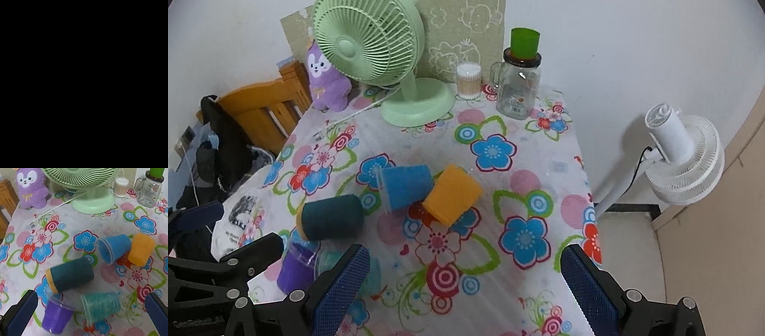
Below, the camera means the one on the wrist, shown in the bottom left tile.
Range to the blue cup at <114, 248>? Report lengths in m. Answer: around 0.303 meters
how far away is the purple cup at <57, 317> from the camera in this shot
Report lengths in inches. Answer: around 9.4 inches
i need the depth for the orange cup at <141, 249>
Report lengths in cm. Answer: around 30.8 centimeters
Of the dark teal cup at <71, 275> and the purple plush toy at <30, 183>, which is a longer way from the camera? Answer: the purple plush toy
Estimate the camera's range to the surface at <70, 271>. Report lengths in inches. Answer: around 11.7 inches
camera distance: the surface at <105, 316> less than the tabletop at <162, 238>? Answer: yes
